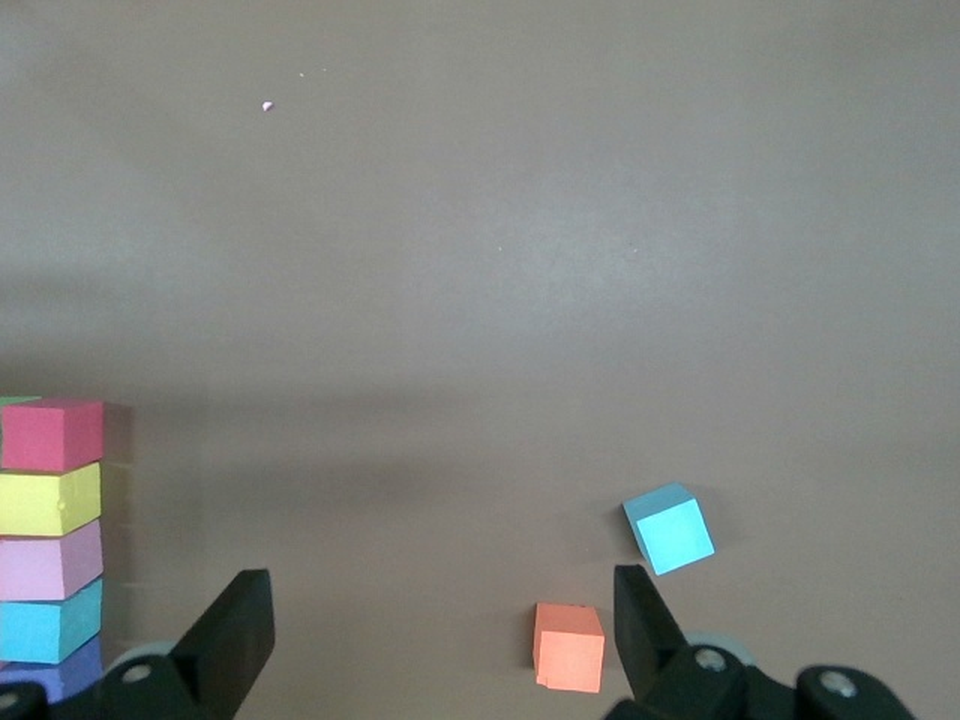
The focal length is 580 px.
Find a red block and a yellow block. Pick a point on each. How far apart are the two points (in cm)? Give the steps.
Red block: pixel (51, 434), depth ≈ 54.1 cm
Yellow block: pixel (41, 503), depth ≈ 54.6 cm
Offset in the image plane ≈ 6.8 cm
Depth offset = 54.6 − 54.1 = 0.5 cm
Distance = √(offset in the image plane² + depth offset²) = √(6.8² + 0.5²) = 6.8 cm
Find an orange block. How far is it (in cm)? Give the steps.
Position in the image: (567, 633)
Opposite edges: (535, 645), (602, 650)
Size in pixels = √((602 − 535)² + (650 − 645)²) = 67 px
Physical size ≈ 6.6 cm
Distance from the camera = focal length × physical size ÷ size in pixels = 580 × 6.6 ÷ 67 = 57.1 cm
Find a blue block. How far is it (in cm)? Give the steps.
Position in the image: (668, 525)
Opposite edges: (654, 489), (684, 565)
Size in pixels = √((684 − 654)² + (565 − 489)²) = 82 px
Physical size ≈ 7.7 cm
Distance from the camera = focal length × physical size ÷ size in pixels = 580 × 7.7 ÷ 82 = 54.5 cm
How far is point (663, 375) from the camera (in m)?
0.598
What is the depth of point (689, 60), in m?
0.571
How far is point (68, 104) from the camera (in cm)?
57.1
